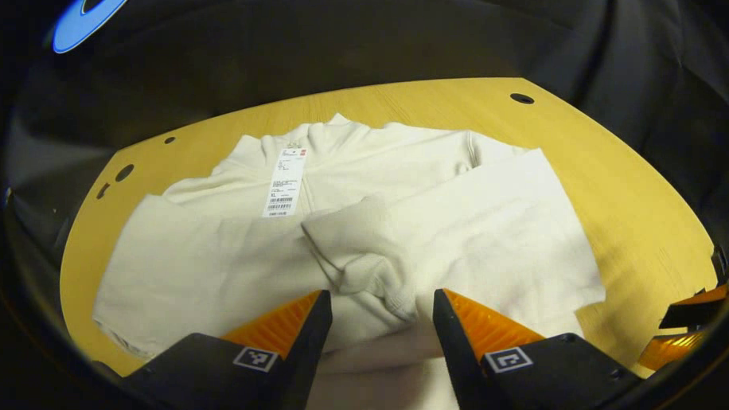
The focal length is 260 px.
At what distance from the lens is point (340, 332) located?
0.493 feet

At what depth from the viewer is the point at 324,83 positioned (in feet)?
1.409

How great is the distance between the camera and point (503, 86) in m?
0.435

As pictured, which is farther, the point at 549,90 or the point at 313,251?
the point at 549,90

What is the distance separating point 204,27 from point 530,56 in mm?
682

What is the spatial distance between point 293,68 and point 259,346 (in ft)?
1.508

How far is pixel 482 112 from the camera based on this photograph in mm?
352

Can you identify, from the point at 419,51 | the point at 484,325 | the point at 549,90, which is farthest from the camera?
the point at 549,90

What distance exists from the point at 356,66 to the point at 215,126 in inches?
11.70

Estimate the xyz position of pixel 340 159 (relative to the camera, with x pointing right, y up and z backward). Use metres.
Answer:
(-0.029, 0.061, -0.297)

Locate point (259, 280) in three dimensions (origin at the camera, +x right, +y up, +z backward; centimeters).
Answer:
(-9.1, -7.6, -20.0)

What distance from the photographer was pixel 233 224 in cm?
24.4

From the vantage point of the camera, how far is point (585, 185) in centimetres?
23.2

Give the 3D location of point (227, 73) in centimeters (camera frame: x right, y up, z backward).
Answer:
(-25.1, 25.4, -34.7)

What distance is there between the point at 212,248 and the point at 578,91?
97.4 centimetres

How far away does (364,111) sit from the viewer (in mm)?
378

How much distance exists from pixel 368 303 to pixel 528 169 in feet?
0.695

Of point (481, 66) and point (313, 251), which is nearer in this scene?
point (313, 251)

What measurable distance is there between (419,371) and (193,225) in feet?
0.879

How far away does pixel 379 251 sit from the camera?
0.562 feet

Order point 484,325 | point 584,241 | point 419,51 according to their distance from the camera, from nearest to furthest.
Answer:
point 484,325, point 584,241, point 419,51

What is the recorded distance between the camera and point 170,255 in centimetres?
21.4

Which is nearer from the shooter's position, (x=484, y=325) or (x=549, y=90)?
(x=484, y=325)
